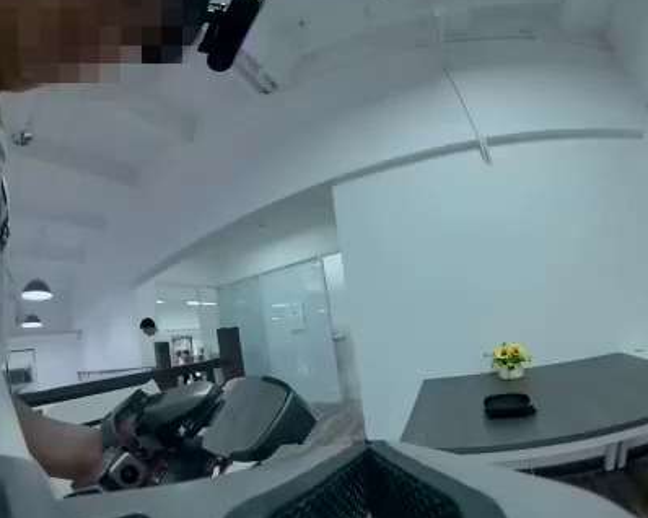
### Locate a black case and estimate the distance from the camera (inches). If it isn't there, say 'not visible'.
x=510, y=404, 22.6 in

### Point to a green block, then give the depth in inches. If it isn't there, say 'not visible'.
not visible

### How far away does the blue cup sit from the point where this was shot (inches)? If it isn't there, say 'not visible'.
not visible

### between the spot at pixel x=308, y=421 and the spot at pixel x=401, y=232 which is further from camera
the spot at pixel x=401, y=232

